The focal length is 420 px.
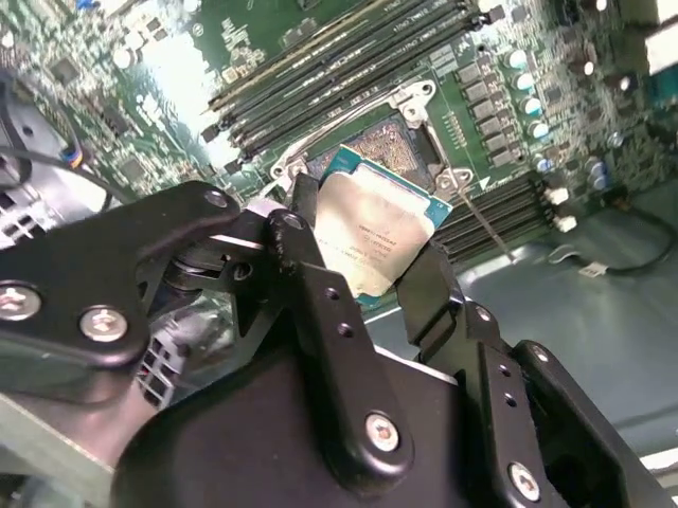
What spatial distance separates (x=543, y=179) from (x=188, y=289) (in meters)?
0.207

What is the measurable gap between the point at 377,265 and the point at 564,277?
0.145 meters

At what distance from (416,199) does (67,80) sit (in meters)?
0.203

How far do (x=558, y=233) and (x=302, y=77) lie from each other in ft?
0.602

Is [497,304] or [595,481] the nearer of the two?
[595,481]

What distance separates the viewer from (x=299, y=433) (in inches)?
2.52

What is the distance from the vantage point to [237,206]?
0.348 feet

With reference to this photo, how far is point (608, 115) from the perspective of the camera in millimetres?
229

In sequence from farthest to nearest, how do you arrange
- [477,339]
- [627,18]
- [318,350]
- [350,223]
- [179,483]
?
[627,18] → [350,223] → [477,339] → [318,350] → [179,483]

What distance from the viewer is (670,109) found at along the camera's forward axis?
223 millimetres

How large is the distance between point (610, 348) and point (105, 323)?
8.12 inches

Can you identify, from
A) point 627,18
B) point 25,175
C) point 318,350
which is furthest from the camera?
point 25,175

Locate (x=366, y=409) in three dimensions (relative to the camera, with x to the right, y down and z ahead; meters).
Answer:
(0.004, 0.024, 0.064)

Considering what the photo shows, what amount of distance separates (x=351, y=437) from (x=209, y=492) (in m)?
0.019

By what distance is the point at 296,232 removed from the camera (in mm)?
108

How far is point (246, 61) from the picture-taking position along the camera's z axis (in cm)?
21.6

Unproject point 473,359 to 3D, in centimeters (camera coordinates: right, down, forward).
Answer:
(3.2, 2.5, 9.7)

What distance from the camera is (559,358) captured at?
0.198 metres

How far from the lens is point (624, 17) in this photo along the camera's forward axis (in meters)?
0.201

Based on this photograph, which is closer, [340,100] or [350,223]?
[350,223]

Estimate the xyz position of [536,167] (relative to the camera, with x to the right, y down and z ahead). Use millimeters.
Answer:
(113, -48, 238)

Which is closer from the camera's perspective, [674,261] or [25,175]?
[674,261]

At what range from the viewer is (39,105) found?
228 millimetres
